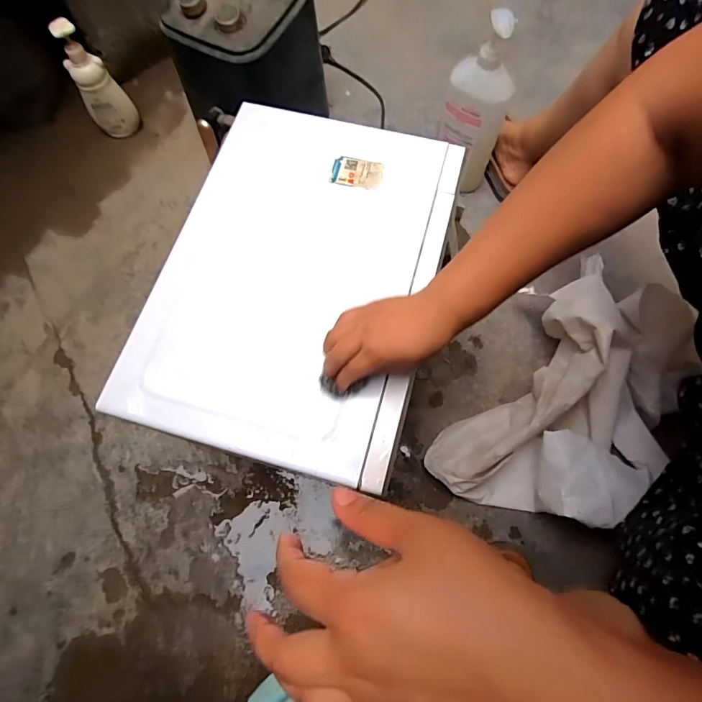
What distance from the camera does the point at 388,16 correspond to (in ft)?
3.282

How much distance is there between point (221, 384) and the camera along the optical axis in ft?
1.461

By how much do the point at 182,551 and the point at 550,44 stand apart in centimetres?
126.1

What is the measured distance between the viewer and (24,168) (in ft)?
3.077

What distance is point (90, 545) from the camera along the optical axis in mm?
646

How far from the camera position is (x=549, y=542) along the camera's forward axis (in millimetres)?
642

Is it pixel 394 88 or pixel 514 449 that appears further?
pixel 394 88

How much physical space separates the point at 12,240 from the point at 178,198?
0.428m

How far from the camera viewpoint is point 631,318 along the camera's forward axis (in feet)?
2.029

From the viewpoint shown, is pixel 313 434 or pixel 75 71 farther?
pixel 75 71

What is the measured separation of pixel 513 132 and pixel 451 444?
1.851ft

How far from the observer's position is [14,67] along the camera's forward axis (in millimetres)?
828

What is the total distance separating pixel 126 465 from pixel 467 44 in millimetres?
1168

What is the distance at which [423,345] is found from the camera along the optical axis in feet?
1.227

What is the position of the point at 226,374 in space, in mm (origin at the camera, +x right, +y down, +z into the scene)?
(-135, 25, 452)

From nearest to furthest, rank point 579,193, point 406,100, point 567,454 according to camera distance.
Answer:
point 579,193 → point 567,454 → point 406,100

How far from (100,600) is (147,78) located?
1056mm

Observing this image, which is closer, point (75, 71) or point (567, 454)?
point (567, 454)

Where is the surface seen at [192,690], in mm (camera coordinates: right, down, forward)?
(-222, 476, 582)

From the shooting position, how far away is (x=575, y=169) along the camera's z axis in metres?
0.290

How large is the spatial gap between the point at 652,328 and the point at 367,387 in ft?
1.473

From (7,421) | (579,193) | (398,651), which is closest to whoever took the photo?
(398,651)

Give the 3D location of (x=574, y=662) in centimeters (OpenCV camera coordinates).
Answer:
(7.7, 10.7, 14.3)
